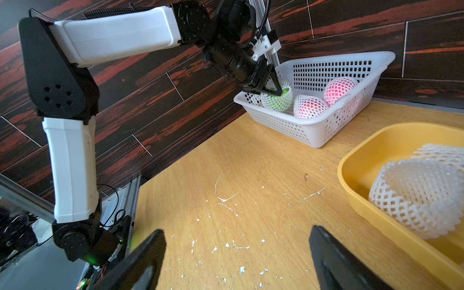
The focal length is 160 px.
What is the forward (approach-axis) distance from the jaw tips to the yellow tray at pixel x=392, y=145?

17.9cm

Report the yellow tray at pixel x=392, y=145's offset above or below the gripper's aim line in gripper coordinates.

3.5cm down

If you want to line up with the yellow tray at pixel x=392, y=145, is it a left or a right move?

Right

